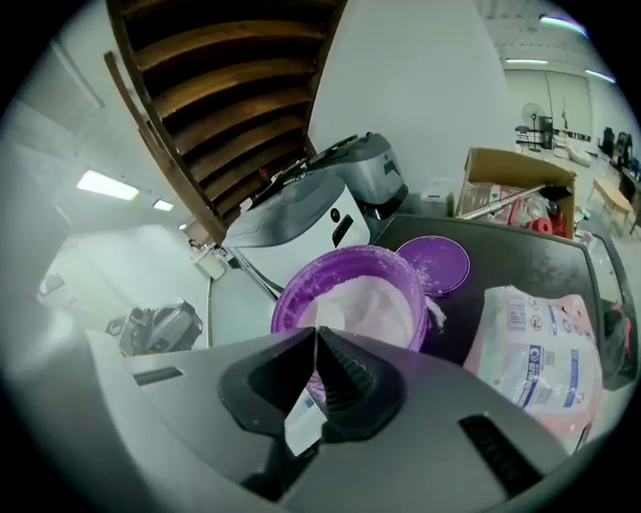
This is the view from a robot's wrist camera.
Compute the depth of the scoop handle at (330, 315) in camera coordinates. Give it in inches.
Looks like 5.1 in.
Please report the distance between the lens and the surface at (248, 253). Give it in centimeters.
The camera is 52.8 cm from the surface at (248, 253).
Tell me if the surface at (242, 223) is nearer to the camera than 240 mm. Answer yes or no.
no
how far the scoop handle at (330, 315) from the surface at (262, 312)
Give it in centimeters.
Approximately 186.3 cm.
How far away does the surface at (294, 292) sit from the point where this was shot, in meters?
Looks like 0.207 m.
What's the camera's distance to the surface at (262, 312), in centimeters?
About 171.7 cm from the camera.
